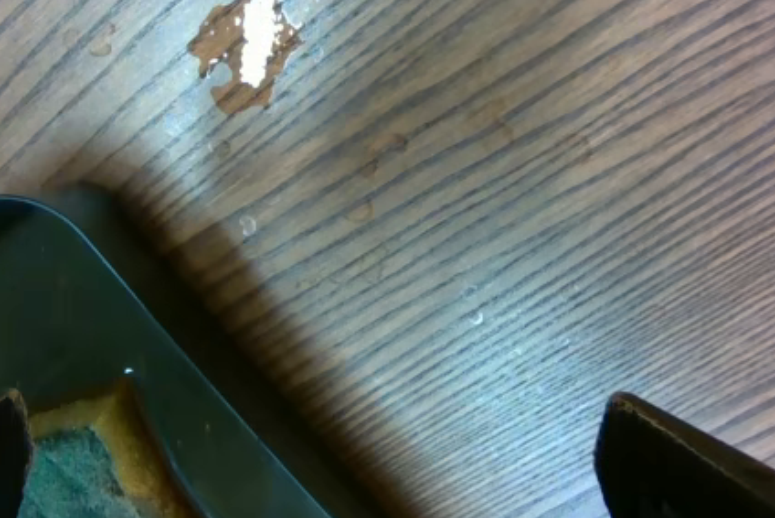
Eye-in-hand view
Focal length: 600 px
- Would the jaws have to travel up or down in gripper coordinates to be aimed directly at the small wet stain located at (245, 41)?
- up
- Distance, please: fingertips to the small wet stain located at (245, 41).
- 122 millimetres
